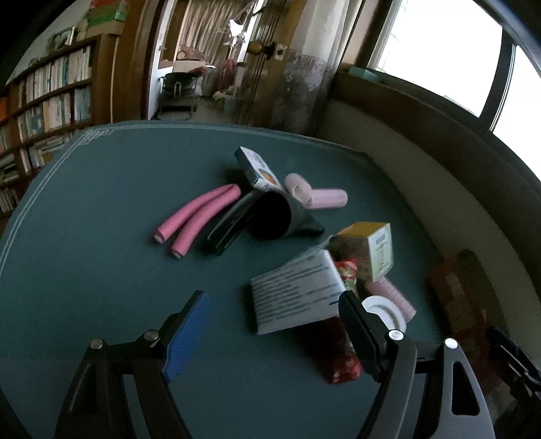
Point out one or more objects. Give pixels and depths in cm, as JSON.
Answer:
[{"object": "red packet", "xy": [342, 357], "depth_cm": 13.9}, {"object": "leaflet", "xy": [297, 297], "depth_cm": 14.6}]

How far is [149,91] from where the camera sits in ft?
5.24

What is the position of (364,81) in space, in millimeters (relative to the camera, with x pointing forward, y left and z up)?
(467, -285, 484)

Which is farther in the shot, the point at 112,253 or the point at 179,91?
the point at 179,91

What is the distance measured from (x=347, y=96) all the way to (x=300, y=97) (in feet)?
0.61

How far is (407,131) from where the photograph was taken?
15.44 inches

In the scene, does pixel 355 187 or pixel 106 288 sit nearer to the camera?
pixel 106 288

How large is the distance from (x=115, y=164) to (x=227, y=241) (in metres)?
0.23

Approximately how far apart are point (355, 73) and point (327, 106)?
0.19 meters

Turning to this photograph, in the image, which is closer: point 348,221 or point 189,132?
point 348,221

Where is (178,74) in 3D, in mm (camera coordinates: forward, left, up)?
(1824, 1196, 2047)

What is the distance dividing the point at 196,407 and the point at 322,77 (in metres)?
0.75

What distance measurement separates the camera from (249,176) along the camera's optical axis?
242 millimetres

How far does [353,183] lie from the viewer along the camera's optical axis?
1.258 ft

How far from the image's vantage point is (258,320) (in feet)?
0.51

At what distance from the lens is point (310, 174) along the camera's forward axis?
353 millimetres

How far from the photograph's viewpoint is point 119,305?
0.434 feet

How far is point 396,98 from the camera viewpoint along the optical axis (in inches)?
15.32
